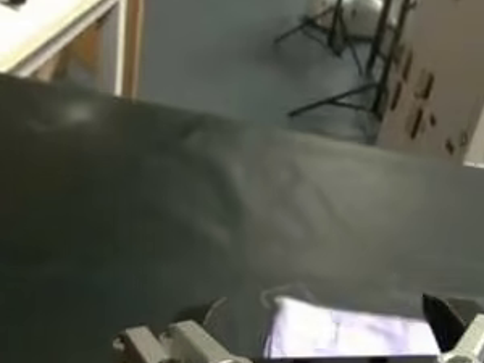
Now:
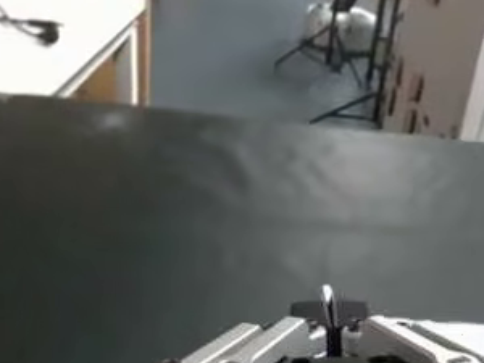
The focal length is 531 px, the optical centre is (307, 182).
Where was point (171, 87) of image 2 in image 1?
[163, 60]
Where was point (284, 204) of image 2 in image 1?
[289, 251]
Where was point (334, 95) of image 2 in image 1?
[333, 82]
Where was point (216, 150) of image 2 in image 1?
[206, 166]
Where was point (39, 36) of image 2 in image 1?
out of view
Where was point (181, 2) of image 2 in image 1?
out of view
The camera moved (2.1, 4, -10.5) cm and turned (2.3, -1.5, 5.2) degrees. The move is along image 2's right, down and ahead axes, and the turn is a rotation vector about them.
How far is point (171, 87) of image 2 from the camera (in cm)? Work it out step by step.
In image 1: (163, 60)
Lens distortion: small
Corrected for the turn = (163, 60) rotated by (-2.3, 1.5, -5.2) degrees = (170, 96)
Parallax in y = 96 - 87 = 9 px, too small to triangulate
Depth by eye ~ 282.2 cm
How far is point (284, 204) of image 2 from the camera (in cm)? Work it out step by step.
In image 1: (289, 251)
Lens distortion: small
Corrected for the turn = (289, 251) rotated by (-2.3, 1.5, -5.2) degrees = (310, 273)
Parallax in y = 273 - 204 = 69 px
Pixels from centre = 273 - 182 = 91 px
Depth = (focal length * move down - pixels from centre * move ahead) / parallax = (531 * 4 - 91 * (-10.5)) / 69 = (2124 - (-955.5)) / 69 = 3079.5 / 69 = 44.6 cm
